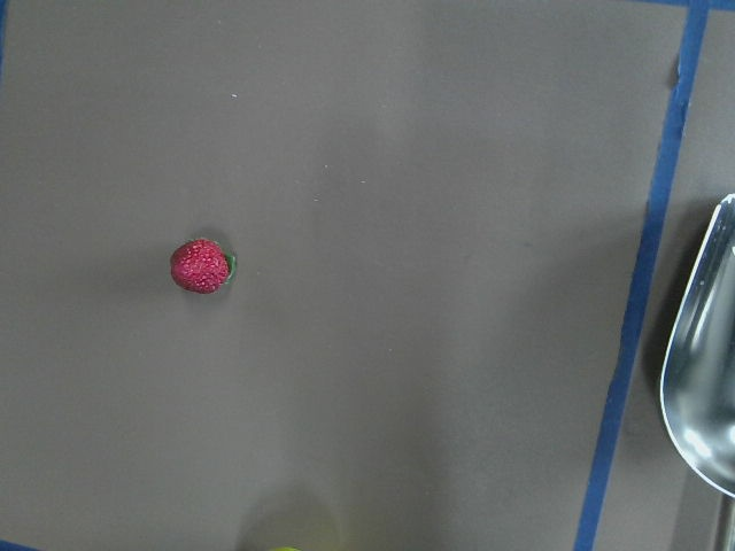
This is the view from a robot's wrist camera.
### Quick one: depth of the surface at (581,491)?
299 mm

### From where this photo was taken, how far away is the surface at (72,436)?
344 mm

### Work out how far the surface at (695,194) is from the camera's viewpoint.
277 mm

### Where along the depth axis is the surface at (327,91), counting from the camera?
301 mm

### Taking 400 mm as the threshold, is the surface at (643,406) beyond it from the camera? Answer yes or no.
No

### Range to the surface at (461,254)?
298 mm

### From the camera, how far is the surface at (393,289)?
305 mm

